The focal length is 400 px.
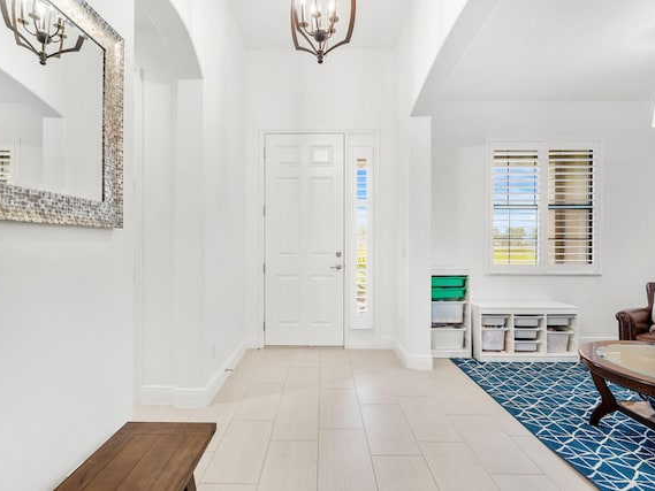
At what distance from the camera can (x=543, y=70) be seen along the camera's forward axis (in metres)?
3.94

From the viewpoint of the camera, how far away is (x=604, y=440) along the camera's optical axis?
2.40m

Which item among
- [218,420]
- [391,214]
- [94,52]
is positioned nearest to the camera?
[94,52]

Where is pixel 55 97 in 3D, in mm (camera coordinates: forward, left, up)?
(1086, 752, 411)

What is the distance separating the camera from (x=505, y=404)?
9.69ft

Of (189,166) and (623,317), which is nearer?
(189,166)

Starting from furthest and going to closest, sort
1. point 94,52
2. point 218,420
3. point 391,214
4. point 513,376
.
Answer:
point 391,214
point 513,376
point 218,420
point 94,52

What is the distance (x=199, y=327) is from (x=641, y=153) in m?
5.14

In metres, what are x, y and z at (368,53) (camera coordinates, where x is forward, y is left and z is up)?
(4.32, -0.44, 2.07)

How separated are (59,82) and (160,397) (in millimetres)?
2371

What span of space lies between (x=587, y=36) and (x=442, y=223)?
6.91ft

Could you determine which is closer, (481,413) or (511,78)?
(481,413)

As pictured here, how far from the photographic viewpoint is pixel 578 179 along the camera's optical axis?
467 cm

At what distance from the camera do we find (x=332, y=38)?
405cm

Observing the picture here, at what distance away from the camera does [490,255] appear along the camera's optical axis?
461 centimetres

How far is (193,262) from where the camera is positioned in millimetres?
2793

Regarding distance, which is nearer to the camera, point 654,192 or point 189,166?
point 189,166

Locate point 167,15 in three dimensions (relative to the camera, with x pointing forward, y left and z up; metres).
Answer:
(2.26, 0.92, 1.32)

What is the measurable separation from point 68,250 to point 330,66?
3792 mm

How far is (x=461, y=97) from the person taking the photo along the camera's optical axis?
4.48 meters

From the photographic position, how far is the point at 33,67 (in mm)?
993

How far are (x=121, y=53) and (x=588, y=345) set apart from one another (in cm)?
318

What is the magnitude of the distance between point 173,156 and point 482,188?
3389 mm
